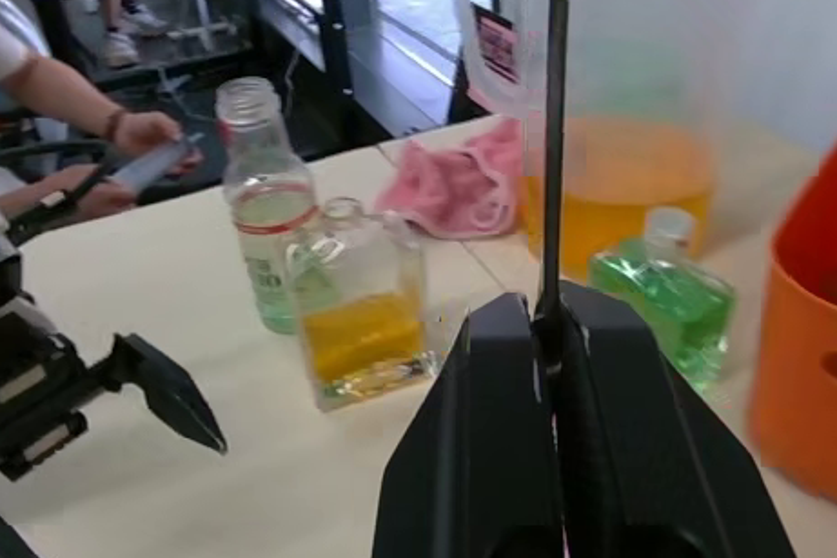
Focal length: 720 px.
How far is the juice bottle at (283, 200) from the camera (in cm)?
50.5
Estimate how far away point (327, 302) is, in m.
0.47
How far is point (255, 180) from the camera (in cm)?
49.7
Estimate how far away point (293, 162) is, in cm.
50.5
